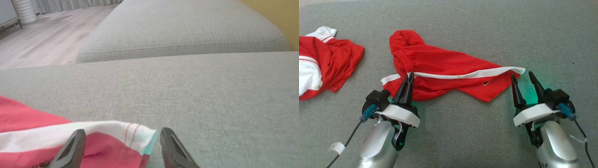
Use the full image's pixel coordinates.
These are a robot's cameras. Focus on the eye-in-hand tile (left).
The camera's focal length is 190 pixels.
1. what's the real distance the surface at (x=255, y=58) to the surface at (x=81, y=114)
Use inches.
10.2 in.
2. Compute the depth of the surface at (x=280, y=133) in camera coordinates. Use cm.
15.6 cm.
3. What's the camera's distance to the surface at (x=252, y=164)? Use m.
0.132 m.
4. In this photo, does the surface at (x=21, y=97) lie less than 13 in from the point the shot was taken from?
Yes.
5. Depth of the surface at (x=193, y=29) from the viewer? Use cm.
51.7 cm.
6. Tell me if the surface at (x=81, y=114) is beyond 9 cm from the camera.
Yes.
